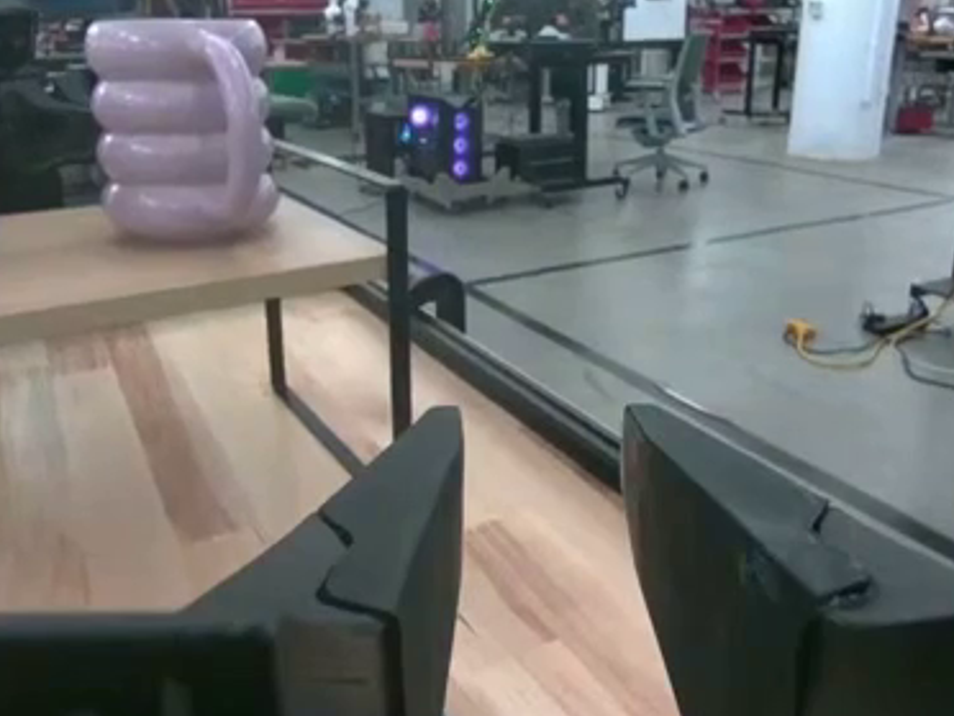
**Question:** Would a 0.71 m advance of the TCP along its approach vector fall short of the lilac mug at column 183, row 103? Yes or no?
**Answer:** no

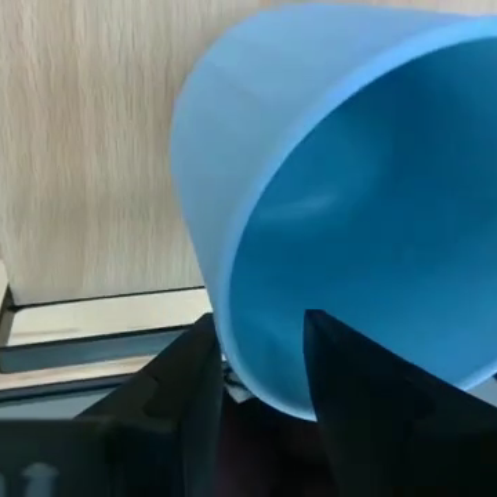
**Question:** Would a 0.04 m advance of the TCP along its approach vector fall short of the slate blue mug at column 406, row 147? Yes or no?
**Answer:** yes

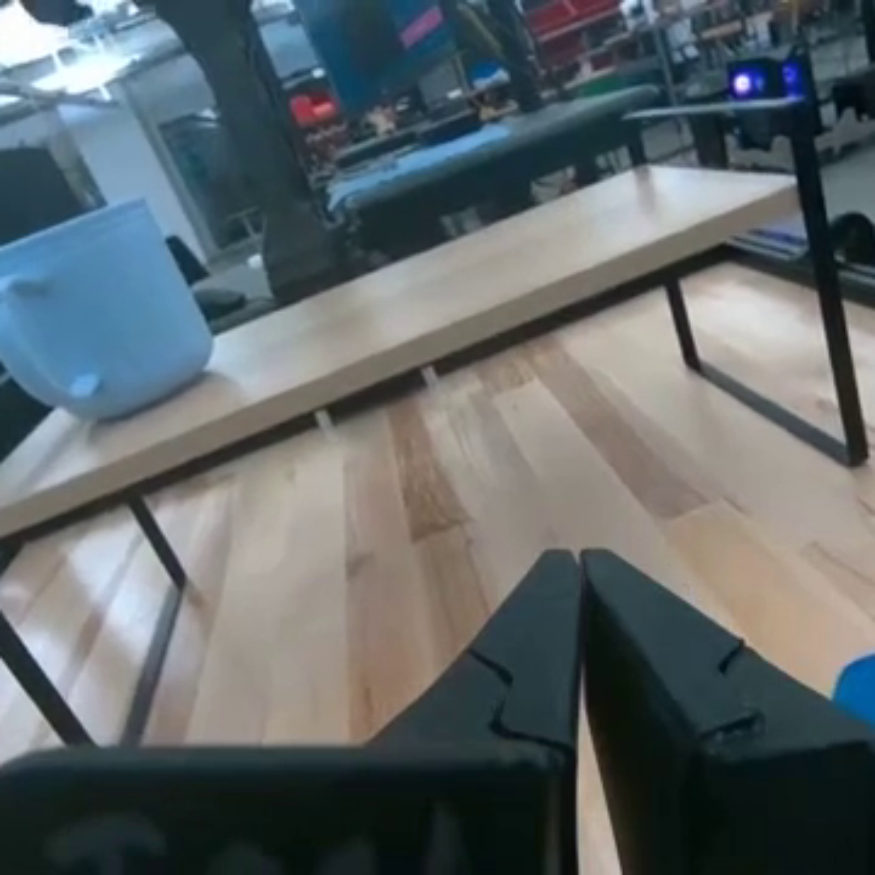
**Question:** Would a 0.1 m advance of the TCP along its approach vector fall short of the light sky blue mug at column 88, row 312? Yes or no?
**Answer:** yes

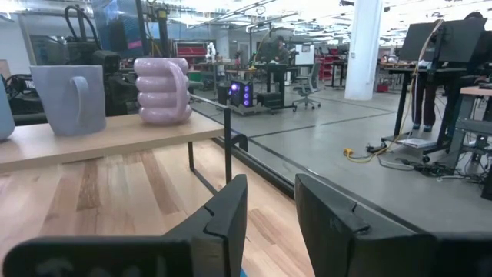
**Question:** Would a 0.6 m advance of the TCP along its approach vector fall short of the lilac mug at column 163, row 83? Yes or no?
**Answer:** no

